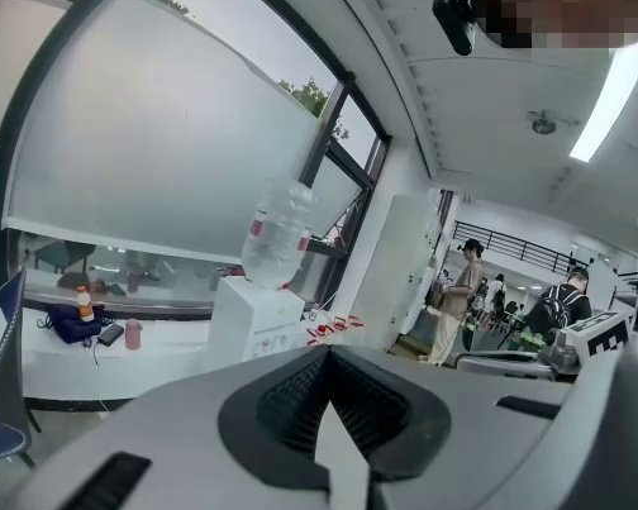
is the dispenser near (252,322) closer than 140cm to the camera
Yes.
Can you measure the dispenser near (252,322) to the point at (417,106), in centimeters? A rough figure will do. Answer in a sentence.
From the dispenser near (252,322) to the point at (417,106) it is 236cm.
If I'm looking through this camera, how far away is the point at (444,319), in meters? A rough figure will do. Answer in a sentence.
The point at (444,319) appears at a camera distance of 1.81m.
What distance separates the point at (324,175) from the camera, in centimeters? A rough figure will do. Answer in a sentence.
The point at (324,175) sits 164cm from the camera.
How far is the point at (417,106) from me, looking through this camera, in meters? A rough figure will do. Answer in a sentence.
In this image, the depth of the point at (417,106) is roughly 1.53m.
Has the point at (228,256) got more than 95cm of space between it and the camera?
Yes.
